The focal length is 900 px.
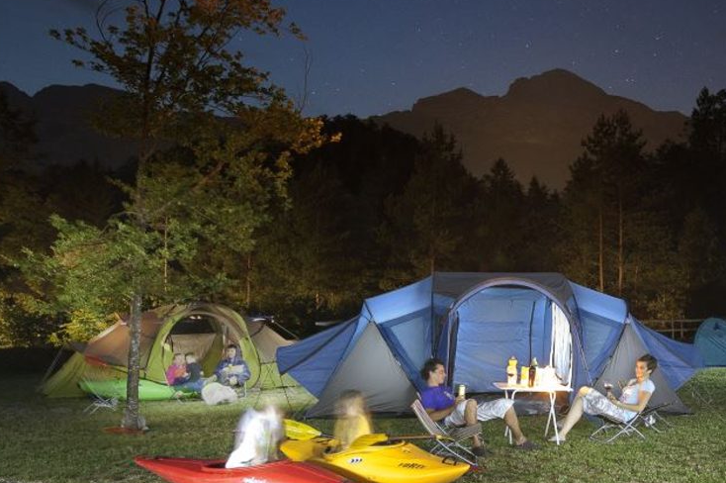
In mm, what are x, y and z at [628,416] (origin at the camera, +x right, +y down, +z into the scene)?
(3218, 2117, 10767)

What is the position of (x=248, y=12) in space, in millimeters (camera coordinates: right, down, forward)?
(-1595, -3210, 12674)

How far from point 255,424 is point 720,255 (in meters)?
46.5

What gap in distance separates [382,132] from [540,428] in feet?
191

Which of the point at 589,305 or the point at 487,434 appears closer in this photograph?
the point at 487,434

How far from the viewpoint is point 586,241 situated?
1590 inches

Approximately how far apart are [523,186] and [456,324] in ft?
174

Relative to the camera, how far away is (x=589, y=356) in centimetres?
1329

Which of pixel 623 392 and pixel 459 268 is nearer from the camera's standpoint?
pixel 623 392

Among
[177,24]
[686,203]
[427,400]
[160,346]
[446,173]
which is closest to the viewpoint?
[427,400]

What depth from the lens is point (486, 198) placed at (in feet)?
166

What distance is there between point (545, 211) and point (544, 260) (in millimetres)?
6250

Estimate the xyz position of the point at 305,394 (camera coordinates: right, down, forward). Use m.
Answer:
(-1.01, 2.70, 16.10)

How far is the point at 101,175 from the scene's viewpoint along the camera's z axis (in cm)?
5068

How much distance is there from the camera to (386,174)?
194 ft

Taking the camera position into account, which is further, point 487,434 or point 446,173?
point 446,173

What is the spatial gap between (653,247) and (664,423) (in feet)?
95.6

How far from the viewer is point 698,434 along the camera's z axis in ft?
36.4

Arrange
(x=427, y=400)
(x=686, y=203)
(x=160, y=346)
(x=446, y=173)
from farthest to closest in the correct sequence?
(x=686, y=203) > (x=446, y=173) > (x=160, y=346) > (x=427, y=400)

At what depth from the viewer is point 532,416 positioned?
43.1 ft

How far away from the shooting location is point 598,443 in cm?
1064

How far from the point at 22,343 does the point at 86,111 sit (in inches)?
628

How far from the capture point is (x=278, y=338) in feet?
56.5
